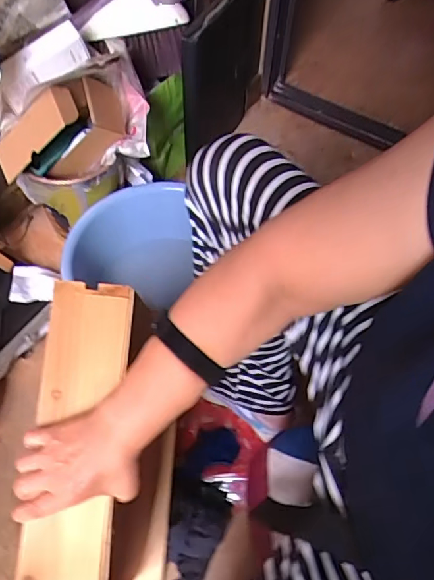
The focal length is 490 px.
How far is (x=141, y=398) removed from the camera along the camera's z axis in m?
0.43

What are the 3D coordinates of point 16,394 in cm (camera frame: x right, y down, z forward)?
(-38.1, 19.8, 89.9)

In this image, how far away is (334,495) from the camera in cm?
42.3

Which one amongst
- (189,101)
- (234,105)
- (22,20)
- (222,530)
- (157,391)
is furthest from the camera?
(234,105)

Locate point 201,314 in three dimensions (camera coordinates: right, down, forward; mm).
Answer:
(-13, 21, 407)

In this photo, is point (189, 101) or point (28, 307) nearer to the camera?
point (28, 307)

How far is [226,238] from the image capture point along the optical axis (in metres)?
0.58

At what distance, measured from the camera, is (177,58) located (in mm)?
1109

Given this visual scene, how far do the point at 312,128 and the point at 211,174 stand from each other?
0.87 metres

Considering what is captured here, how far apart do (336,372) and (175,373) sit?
160mm

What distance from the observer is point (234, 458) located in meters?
0.82

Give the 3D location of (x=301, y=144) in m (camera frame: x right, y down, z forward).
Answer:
(0.216, -0.377, 1.341)

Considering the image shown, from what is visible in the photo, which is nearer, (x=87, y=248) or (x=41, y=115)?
(x=41, y=115)

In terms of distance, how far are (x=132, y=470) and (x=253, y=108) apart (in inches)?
45.46

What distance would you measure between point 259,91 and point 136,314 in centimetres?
102.8

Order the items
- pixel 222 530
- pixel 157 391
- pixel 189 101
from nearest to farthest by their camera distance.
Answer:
pixel 157 391
pixel 222 530
pixel 189 101

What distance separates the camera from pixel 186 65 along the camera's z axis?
1.01m

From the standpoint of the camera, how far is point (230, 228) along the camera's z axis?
0.56 meters

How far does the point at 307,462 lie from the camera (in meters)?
0.55

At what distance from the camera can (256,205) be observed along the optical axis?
0.55 meters

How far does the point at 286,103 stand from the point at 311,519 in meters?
1.19

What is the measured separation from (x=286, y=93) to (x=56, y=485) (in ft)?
4.05

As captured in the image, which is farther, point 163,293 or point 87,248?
point 163,293
